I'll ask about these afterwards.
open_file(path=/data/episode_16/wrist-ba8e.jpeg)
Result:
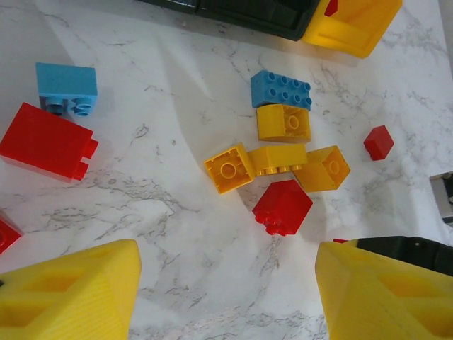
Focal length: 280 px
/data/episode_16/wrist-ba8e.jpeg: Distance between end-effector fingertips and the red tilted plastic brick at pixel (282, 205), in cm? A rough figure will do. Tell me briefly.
Close to 15 cm.

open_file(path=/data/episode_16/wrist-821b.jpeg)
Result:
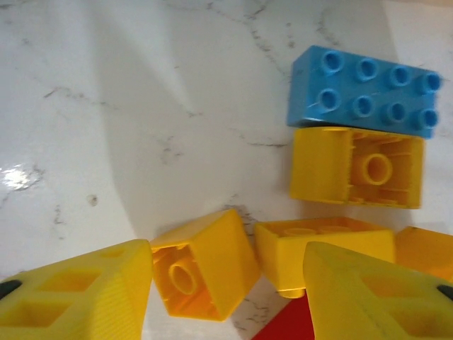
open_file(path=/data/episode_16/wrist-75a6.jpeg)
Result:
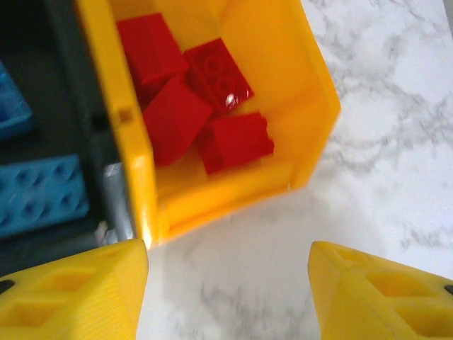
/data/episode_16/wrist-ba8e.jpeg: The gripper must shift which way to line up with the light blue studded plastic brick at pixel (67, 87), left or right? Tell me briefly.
Easy: left.

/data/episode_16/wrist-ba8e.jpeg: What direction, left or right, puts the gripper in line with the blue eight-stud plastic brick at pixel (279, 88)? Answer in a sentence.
Pretty sure it's right.

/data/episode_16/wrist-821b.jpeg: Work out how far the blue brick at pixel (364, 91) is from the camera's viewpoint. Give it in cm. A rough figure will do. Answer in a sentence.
That's 12 cm.

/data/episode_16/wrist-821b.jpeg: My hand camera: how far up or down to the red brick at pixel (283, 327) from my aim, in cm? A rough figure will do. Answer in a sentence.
Go 5 cm down.

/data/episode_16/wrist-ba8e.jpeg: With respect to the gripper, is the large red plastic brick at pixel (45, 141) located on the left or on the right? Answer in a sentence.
The answer is left.

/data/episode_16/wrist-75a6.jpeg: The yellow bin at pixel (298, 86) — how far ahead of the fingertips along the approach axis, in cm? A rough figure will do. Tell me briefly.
10 cm ahead.

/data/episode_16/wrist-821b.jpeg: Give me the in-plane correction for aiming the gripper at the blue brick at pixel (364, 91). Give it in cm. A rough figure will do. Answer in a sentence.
Adjust 6 cm to the right and 4 cm up.

